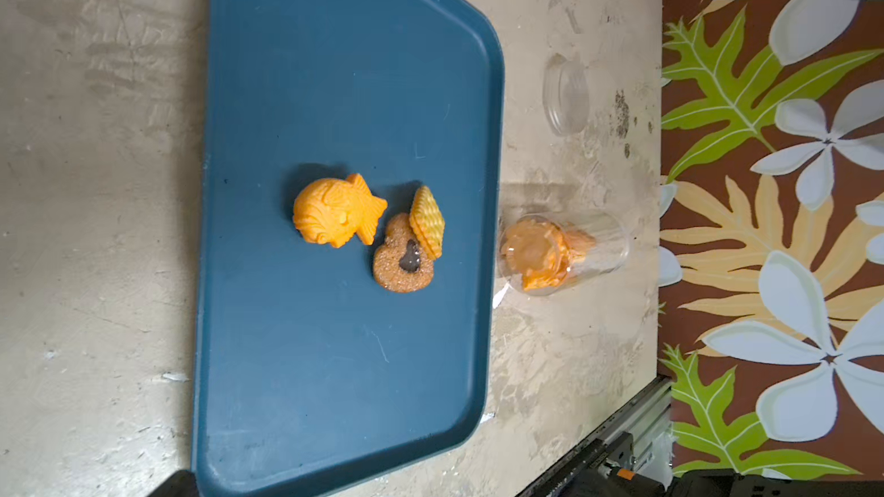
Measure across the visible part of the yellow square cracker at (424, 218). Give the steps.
True size ≈ 3.8 cm
Edges: (414, 196), (442, 253)
Apparent size = √((442 − 414)² + (253 − 196)²) = 64 px
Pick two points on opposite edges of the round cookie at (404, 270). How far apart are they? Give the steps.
True size ≈ 4.0 cm
Edges: (385, 235), (415, 291)
Apparent size = √((415 − 385)² + (291 − 235)²) = 64 px
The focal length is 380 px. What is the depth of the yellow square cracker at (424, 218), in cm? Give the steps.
Depth = focal length × true size / apparent size = 380 × 3.8 / 64 = 22.6 cm
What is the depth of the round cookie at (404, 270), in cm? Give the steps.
Depth = focal length × true size / apparent size = 380 × 4.0 / 64 = 23.8 cm
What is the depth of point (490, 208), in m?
0.310
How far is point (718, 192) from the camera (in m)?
0.602
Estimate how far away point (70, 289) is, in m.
0.154
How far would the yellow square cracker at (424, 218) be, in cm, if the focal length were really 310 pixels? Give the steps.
Depth = focal length × true size / apparent size = 310 × 3.8 / 64 = 18.4 cm
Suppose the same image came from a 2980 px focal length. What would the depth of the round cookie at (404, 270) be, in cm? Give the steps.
Depth = focal length × true size / apparent size = 2980 × 4.0 / 64 = 186.2 cm
